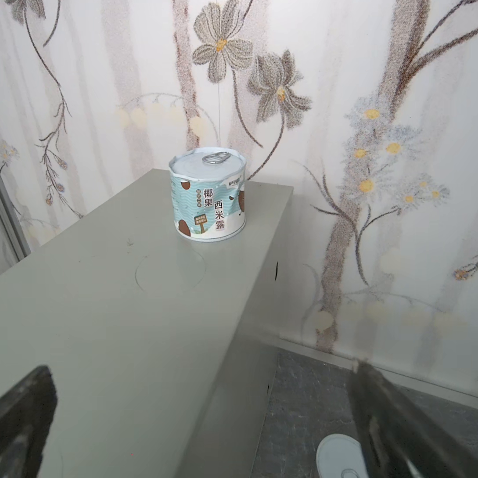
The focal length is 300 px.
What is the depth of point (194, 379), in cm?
17.3
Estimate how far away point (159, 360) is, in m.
0.18
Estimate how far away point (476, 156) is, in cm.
38.2
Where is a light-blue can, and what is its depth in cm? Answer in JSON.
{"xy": [206, 171], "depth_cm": 27.2}
